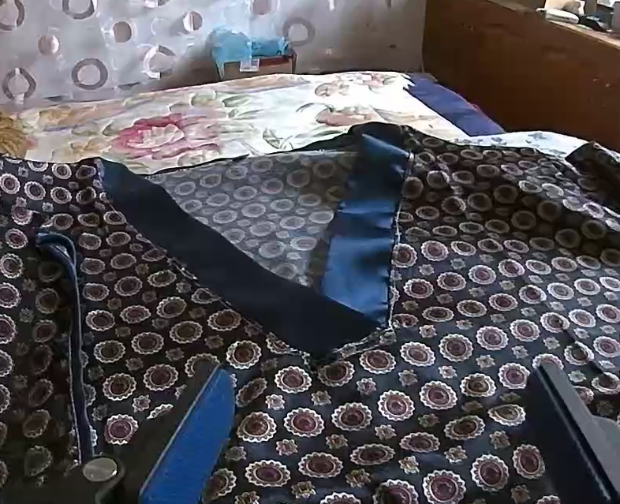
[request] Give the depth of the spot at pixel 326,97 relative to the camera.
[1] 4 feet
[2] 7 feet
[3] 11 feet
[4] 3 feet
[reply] 1
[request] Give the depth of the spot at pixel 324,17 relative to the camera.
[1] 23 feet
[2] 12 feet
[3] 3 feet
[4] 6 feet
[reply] 4
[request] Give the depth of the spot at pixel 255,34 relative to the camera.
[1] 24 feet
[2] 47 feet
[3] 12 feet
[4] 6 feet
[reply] 4
